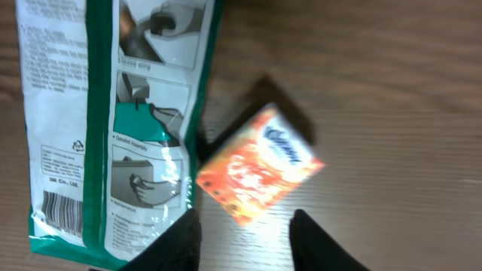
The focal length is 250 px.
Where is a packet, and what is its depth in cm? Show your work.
Pixel: (265, 162)
Endpoints: (217, 201), (297, 133)
Size in the image = √((297 − 217)² + (201 − 133)²) = 105 px
Real size ≈ 7.0 cm
Depth = focal length × real size ÷ size in the image = 250 × 7.0 ÷ 105 = 16.7 cm
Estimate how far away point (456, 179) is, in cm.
19.2
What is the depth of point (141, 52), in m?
0.141
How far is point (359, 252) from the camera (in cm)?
21.2
